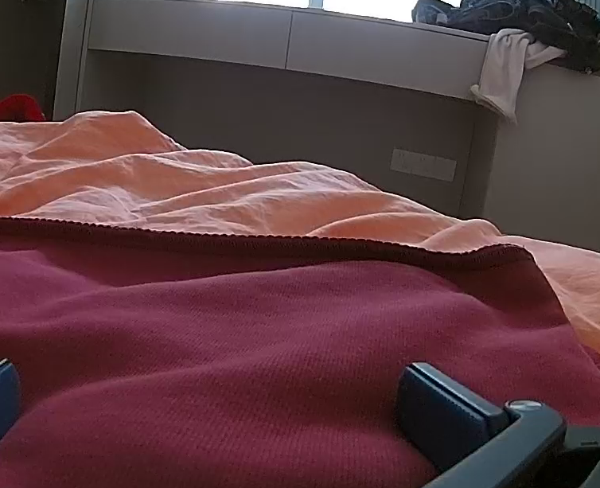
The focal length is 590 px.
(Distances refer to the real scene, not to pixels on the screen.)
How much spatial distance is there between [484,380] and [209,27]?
5.769 ft

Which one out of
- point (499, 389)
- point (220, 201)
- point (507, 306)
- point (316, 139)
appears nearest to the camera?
point (499, 389)

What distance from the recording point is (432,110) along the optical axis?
2.177 metres

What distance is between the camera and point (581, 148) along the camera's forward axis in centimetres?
162.7

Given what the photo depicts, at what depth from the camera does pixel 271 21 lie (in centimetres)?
170.9

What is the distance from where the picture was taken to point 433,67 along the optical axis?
1664 millimetres

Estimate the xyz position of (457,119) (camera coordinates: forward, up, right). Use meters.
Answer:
(2.168, 0.471, 0.615)

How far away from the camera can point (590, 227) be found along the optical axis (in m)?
1.680

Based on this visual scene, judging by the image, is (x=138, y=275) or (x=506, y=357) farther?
(x=138, y=275)

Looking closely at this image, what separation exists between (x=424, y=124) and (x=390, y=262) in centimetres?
202.5

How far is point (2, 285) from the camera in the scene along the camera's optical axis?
0.619 ft

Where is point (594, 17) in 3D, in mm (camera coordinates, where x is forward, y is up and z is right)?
(1639, 712, 983)

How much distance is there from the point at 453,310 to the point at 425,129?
209.3 cm

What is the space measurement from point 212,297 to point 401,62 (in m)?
1.606

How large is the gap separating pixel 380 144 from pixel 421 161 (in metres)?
0.170

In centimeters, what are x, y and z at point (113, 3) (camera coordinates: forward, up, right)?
(176.1, 80.1, -60.0)

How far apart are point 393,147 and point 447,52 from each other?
629 millimetres

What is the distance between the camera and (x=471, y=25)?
1.677 metres

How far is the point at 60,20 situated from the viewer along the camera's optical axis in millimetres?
1572

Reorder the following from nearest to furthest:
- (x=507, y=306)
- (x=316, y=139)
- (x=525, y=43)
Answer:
(x=507, y=306), (x=525, y=43), (x=316, y=139)

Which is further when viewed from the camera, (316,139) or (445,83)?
(316,139)

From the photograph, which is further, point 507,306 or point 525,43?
point 525,43

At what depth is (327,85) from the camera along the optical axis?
87.14 inches
